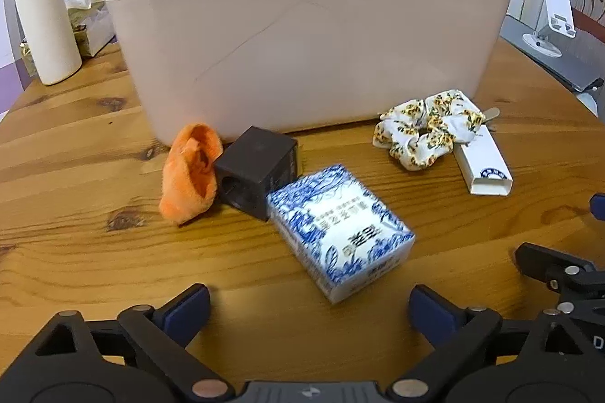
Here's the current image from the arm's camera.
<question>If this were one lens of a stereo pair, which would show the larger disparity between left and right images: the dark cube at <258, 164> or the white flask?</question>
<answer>the dark cube</answer>
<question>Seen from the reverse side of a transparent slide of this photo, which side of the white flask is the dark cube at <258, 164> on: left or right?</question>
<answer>left</answer>
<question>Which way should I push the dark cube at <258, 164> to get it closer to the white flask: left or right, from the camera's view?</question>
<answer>left</answer>
